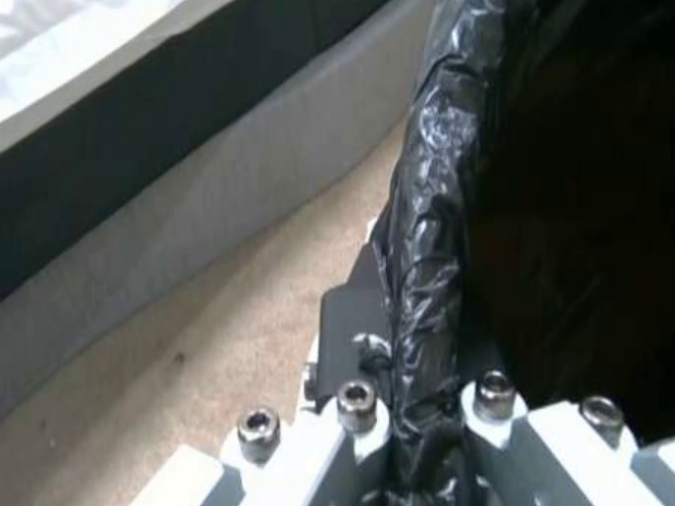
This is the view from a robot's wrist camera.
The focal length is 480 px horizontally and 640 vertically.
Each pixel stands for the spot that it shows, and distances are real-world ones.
* **dist the spot at <189, 97> to the spot at <163, 344>:** 0.27 meters.
* **closer to camera (the spot at <339, 167> vs the spot at <246, 394>):** The spot at <246, 394>.
* **the spot at <184, 233> depth value:** 0.77 meters.
* **depth of the spot at <163, 344>:** 0.72 meters.
